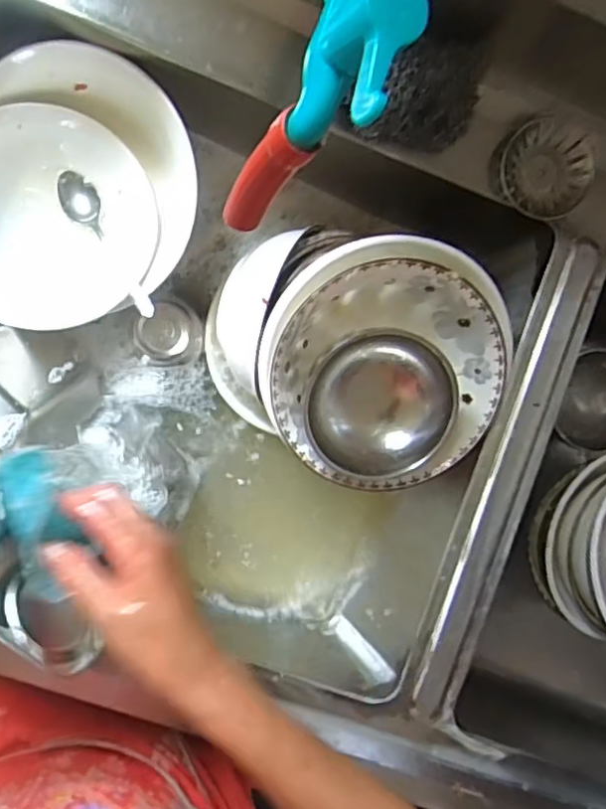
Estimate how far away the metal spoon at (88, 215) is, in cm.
57.4
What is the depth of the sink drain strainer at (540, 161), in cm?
50.6
